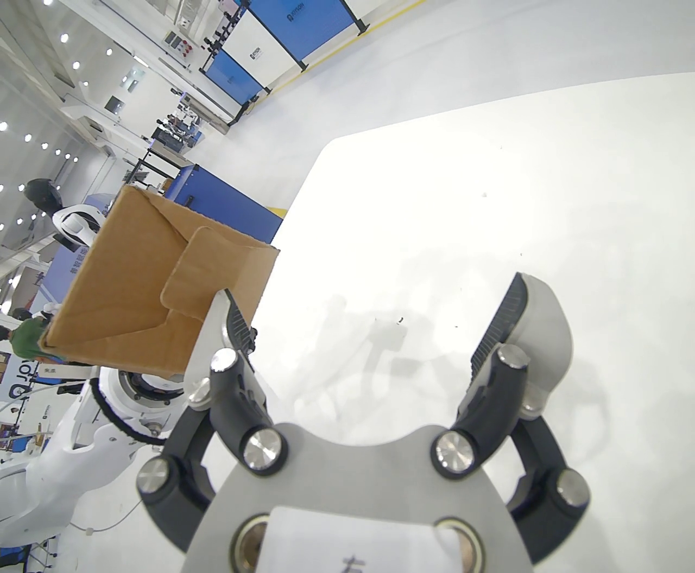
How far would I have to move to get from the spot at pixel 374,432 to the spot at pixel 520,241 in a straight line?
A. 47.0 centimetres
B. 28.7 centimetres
B.
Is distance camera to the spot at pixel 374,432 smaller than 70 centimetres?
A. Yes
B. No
A.
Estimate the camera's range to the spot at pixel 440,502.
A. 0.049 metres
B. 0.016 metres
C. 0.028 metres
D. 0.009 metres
A.
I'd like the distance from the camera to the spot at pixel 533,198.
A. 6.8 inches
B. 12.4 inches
B.
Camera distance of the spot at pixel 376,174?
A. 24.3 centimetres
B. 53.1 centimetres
B.
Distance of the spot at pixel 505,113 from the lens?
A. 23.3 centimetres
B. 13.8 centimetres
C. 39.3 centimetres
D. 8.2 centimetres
C.
